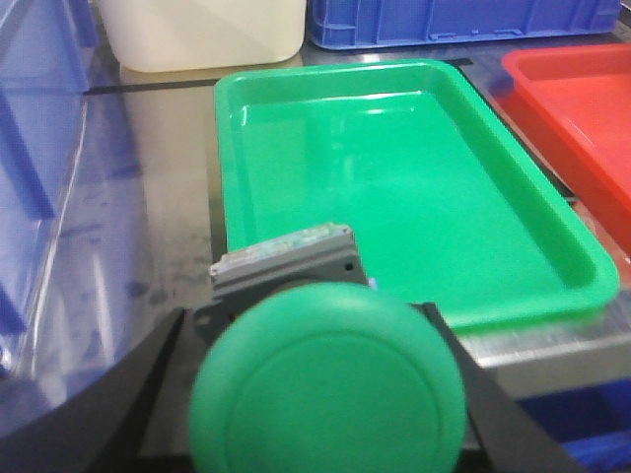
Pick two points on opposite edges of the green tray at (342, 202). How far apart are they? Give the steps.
Actual size ~ 25.9 cm
Edge pixels: (225, 212), (551, 187)
Size in the image = sqrt((551 - 225)**2 + (212 - 187)**2) = 327 px
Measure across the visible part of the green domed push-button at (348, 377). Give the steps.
Actual size ~ 4.1 cm
Edge pixels: (197, 377), (459, 377)
Size in the image = 459 - 197 = 262 px
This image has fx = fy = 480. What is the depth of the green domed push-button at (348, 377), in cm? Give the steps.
Depth = focal length * actual size / size in the image = 480 * 4.1 / 262 = 7.5 cm
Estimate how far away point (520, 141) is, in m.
0.482
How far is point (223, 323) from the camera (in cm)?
11.3
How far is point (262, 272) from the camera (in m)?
0.112
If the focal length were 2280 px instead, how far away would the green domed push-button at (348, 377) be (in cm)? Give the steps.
Depth = focal length * actual size / size in the image = 2280 * 4.1 / 262 = 35.7 cm
